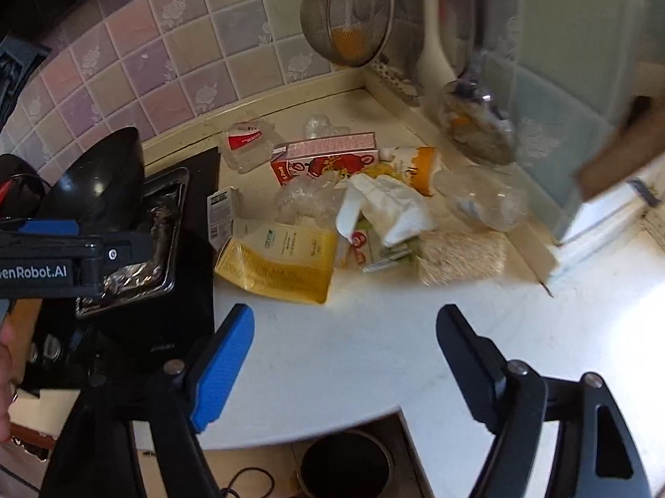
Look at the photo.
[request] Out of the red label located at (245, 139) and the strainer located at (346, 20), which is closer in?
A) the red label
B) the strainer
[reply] B) the strainer
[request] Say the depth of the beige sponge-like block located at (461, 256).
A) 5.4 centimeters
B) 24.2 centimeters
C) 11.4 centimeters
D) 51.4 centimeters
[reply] B) 24.2 centimeters
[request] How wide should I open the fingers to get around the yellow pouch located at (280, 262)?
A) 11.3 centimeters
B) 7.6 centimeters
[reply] A) 11.3 centimeters
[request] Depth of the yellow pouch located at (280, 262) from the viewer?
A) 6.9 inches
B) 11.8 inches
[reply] B) 11.8 inches
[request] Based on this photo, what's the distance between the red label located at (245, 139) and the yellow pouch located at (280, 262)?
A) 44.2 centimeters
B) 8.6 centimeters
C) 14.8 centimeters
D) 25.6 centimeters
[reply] D) 25.6 centimeters
